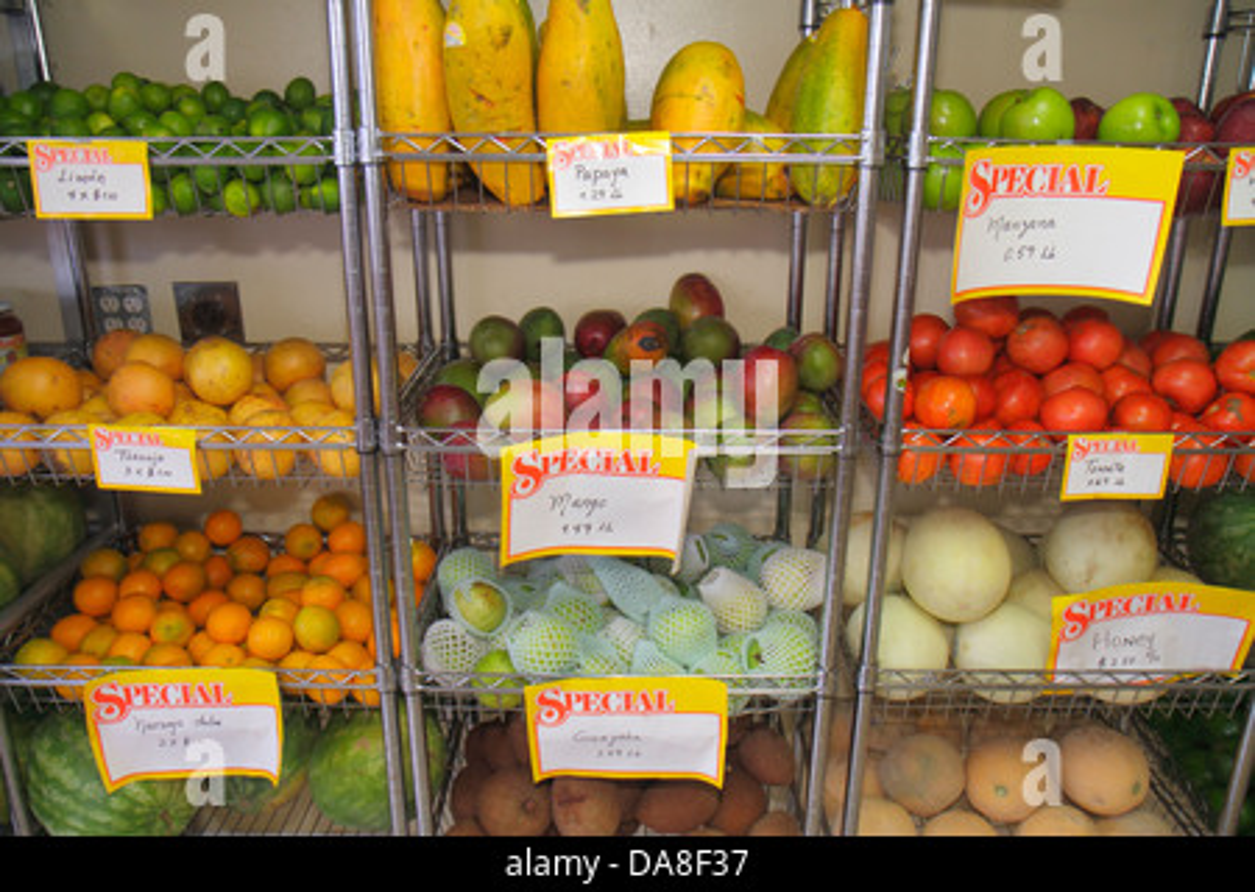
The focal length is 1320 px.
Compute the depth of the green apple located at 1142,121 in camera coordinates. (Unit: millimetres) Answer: ~1278 millimetres
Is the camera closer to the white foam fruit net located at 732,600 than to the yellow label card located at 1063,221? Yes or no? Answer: no
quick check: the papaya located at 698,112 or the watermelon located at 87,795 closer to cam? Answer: the papaya
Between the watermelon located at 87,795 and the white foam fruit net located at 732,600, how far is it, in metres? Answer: ~0.738 metres
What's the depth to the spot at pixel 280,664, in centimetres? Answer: ~144.0 centimetres
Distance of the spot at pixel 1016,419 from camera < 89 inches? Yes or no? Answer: yes
